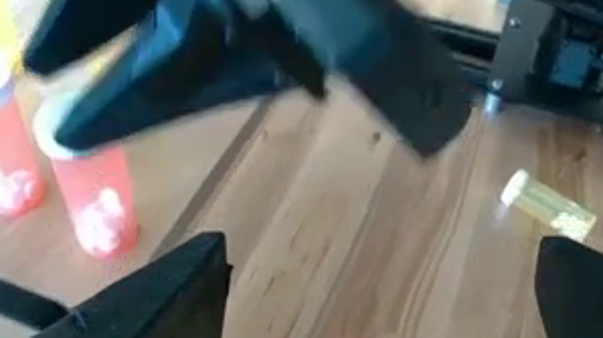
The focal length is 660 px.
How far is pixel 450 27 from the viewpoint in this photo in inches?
23.87

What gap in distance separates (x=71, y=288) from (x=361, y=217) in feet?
0.832

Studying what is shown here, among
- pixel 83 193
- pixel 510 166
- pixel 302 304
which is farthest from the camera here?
pixel 510 166

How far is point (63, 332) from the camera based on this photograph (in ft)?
0.234

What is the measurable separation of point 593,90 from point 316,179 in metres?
0.245

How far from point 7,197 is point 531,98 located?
16.47 inches

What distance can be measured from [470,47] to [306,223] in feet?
0.826

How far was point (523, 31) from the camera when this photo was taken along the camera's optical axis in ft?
1.924

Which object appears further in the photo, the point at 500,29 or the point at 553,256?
the point at 500,29

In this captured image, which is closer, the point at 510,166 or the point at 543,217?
the point at 543,217

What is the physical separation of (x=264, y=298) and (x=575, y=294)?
33.3 centimetres

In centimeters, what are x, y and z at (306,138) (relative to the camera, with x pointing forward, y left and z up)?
(52.1, -0.5, 2.4)

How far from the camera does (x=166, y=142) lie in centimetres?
29.7

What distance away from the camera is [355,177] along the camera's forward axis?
0.490m

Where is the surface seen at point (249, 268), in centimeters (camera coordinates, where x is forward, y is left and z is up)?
(43.0, 3.3, -6.4)

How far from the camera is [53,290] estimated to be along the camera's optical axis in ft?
0.789

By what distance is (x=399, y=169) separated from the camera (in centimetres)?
49.7

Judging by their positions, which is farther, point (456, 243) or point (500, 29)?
point (500, 29)

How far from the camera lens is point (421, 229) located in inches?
17.90

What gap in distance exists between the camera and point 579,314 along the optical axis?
92 millimetres

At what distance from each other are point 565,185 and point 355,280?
0.187 metres

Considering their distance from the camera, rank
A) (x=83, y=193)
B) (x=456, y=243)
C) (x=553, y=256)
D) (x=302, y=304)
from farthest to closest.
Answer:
(x=456, y=243) > (x=302, y=304) > (x=83, y=193) > (x=553, y=256)

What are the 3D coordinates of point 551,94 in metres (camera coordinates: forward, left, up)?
(0.535, -0.209, 0.063)
